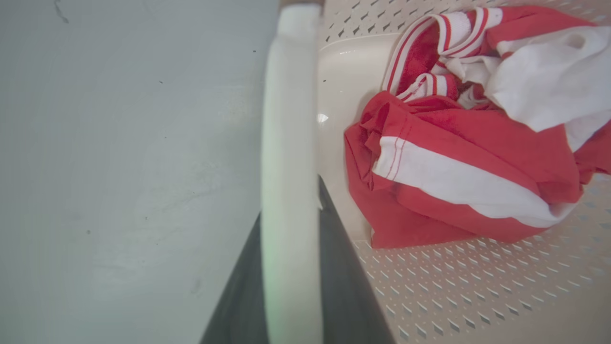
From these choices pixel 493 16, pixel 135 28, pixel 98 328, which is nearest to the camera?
pixel 493 16

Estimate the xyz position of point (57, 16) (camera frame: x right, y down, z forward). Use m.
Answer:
(-0.221, -0.133, 0.192)

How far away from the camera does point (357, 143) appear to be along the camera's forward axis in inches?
8.37

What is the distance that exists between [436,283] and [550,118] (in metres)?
0.153

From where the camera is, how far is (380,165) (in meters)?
0.182

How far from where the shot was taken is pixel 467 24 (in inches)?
6.77

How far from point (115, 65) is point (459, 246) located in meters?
0.368

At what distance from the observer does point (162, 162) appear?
0.696 feet

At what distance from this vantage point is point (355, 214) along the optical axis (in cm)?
23.8

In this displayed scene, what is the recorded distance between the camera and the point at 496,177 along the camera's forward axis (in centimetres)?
17.2

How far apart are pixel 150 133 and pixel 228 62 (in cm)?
9.6

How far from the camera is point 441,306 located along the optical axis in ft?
0.603

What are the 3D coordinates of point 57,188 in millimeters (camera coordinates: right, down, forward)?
(-231, 21, 208)

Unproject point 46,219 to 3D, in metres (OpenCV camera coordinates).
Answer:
(-0.251, 0.053, 0.214)

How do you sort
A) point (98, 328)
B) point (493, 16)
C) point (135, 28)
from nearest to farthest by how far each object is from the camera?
point (493, 16)
point (135, 28)
point (98, 328)

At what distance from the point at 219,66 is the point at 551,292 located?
343 mm

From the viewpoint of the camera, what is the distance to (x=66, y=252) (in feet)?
0.724

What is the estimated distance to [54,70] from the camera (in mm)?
197

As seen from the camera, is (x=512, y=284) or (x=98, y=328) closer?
(x=512, y=284)

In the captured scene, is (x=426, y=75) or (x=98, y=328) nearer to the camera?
(x=426, y=75)

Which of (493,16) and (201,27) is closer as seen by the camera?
(493,16)

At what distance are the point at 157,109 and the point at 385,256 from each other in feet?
0.827

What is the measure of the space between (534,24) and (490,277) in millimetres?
207
